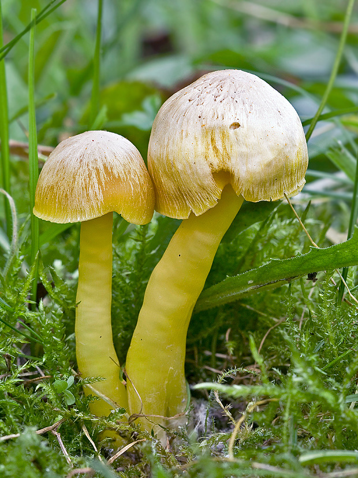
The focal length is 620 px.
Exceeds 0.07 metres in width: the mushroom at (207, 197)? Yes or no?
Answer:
No.
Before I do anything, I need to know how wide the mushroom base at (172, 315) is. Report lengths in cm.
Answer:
Probably around 1 centimetre.
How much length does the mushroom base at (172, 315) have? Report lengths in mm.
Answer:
About 60 millimetres.
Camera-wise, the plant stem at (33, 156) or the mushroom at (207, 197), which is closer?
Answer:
Closer: the mushroom
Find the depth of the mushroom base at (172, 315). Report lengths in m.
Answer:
Estimated at 0.15 metres.
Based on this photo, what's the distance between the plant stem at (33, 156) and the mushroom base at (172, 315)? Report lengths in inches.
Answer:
My estimate is 2 inches.
